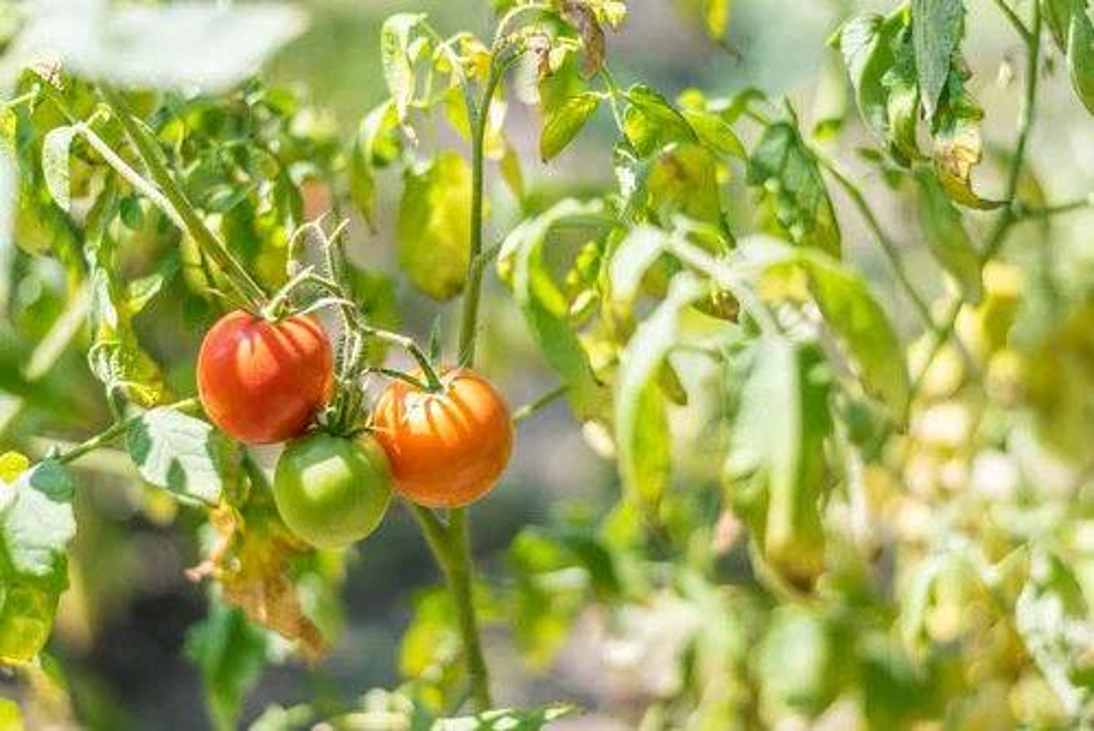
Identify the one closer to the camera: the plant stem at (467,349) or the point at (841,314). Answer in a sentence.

The point at (841,314) is nearer.

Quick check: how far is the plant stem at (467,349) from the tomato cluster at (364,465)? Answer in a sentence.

They're about 84 mm apart.

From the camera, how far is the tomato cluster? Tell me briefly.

949 mm or so.

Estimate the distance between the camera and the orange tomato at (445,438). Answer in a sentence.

It's about 958 mm away.

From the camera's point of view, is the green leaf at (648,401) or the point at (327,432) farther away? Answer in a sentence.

The point at (327,432) is further away.

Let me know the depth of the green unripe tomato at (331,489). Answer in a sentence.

The depth is 937 mm.

